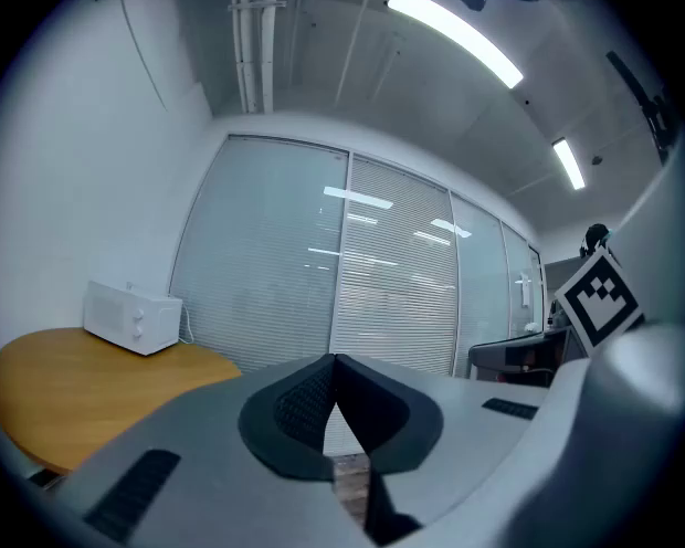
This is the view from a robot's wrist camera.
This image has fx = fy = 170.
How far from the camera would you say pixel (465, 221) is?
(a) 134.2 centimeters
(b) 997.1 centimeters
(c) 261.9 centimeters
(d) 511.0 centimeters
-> (a) 134.2 centimeters
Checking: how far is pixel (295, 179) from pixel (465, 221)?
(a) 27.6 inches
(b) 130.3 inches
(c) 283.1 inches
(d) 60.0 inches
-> (d) 60.0 inches
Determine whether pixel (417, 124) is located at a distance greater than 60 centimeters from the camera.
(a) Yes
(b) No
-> (a) Yes
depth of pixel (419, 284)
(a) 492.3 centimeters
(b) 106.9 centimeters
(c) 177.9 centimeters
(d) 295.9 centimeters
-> (b) 106.9 centimeters
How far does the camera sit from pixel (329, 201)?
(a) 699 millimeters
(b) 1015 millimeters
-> (b) 1015 millimeters
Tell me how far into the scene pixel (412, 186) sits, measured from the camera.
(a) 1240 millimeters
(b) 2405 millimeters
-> (a) 1240 millimeters
